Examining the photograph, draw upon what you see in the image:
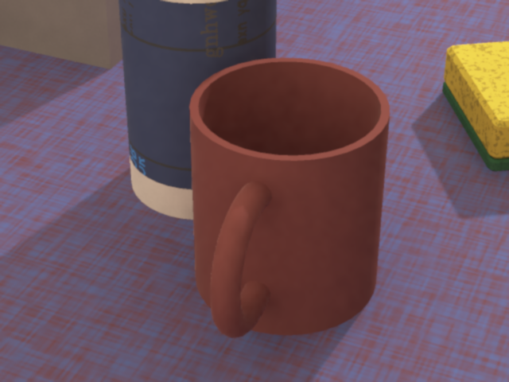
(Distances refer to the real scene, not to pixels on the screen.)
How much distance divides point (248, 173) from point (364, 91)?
63mm

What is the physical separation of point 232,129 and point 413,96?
0.487 feet

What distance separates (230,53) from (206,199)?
0.208ft

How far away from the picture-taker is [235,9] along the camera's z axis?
422 millimetres

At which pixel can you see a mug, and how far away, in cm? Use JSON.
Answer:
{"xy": [289, 196], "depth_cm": 38.0}

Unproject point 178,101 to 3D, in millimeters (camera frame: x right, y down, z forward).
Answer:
(-29, -34, 441)

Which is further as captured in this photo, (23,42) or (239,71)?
(23,42)

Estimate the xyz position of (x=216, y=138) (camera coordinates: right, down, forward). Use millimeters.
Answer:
(-13, -18, 383)

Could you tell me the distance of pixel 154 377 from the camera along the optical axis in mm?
397

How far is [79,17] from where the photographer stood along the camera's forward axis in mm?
566

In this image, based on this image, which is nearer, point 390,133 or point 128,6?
point 128,6

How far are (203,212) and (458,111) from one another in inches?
6.97

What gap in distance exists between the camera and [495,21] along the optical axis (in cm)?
62.0

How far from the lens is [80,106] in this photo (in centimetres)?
54.6

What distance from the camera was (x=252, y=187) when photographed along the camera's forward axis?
37.4 cm

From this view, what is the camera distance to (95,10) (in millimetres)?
560

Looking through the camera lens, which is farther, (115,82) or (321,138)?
(115,82)

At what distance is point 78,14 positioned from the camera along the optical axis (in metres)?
0.565
